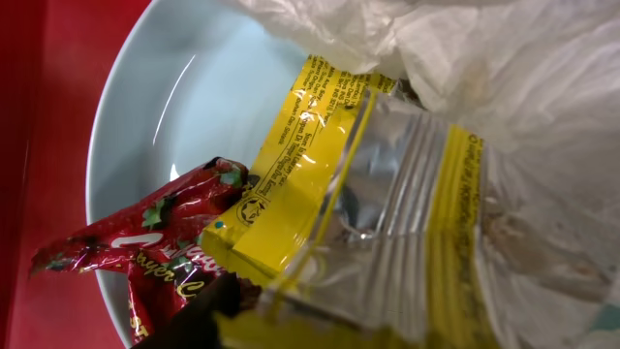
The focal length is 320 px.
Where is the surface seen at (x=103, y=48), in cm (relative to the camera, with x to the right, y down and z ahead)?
(-7.6, -4.6, 11.4)

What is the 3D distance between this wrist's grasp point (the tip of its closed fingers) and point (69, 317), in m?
0.084

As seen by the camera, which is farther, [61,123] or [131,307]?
[61,123]

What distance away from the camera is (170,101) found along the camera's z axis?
0.107 meters

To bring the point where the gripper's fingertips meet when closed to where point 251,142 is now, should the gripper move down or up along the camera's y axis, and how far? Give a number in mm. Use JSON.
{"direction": "up", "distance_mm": 45}

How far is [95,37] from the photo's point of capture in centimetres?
11.4

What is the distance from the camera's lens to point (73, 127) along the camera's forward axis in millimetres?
111

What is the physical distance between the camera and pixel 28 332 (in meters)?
0.105

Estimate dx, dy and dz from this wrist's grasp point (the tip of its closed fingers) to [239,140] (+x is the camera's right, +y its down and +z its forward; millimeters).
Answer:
(-24, -46, 15)

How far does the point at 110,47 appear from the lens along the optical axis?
0.375ft

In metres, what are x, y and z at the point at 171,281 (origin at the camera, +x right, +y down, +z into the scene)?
(-0.038, 0.029, 0.085)

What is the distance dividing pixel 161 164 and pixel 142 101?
0.021 metres

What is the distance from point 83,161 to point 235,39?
0.069 metres

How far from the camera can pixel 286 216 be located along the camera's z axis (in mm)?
84

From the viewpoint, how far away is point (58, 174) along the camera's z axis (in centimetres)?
11.0

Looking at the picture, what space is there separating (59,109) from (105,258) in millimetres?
64

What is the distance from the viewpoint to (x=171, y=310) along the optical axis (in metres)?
0.085

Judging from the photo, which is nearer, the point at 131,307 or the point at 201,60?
the point at 131,307

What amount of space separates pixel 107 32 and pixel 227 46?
0.046 metres

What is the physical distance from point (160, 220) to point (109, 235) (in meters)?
0.015

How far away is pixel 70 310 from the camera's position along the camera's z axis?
0.350ft

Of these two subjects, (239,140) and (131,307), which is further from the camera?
(239,140)

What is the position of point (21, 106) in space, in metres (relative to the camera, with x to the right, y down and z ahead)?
(-0.100, -0.024, 0.108)

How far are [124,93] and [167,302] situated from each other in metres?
0.062
